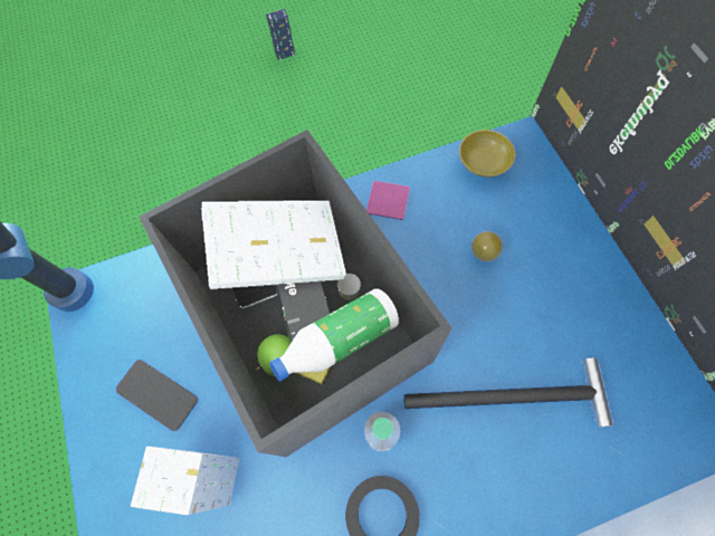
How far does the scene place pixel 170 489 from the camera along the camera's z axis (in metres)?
0.622

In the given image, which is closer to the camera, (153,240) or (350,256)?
(153,240)

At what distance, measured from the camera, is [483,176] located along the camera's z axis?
989 millimetres

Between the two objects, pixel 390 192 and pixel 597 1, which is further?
pixel 390 192

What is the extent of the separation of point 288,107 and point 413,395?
1.645 metres

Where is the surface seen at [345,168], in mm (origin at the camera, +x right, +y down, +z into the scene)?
(-48, -411, 2003)

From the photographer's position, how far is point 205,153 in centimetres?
205.2

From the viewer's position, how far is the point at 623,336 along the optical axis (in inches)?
34.52

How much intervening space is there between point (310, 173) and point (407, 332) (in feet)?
1.108

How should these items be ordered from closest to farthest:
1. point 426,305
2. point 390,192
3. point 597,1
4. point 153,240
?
point 426,305
point 153,240
point 597,1
point 390,192

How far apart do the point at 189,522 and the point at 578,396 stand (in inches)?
26.23

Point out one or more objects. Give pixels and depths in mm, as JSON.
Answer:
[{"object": "bowl", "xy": [486, 153], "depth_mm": 1031}, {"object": "hammer", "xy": [526, 395], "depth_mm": 817}, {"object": "book", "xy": [270, 242], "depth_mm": 741}]

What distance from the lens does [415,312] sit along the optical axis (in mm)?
754

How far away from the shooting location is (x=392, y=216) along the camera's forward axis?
0.979 meters

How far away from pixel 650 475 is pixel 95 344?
3.217 feet

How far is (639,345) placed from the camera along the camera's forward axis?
87.0 cm

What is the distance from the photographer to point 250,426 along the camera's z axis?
2.048 feet

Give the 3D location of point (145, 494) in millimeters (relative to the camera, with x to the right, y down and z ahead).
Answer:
(-270, 288, 621)
